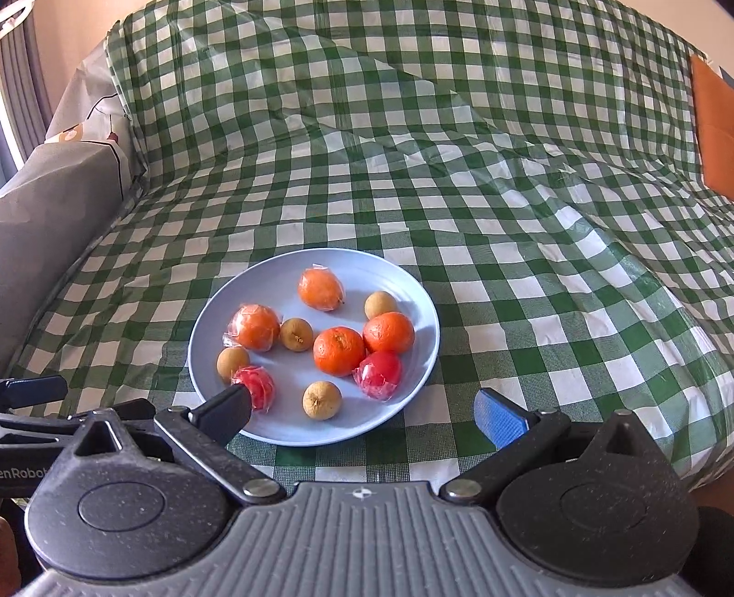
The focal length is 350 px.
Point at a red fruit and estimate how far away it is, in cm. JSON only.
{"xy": [378, 374], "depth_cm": 22.7}
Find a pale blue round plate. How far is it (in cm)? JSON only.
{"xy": [269, 283], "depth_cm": 32.1}
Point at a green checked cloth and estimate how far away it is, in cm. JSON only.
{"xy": [510, 150], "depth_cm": 49.5}
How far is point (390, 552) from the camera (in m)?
0.042
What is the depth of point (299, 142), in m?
0.537
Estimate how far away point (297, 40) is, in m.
0.474
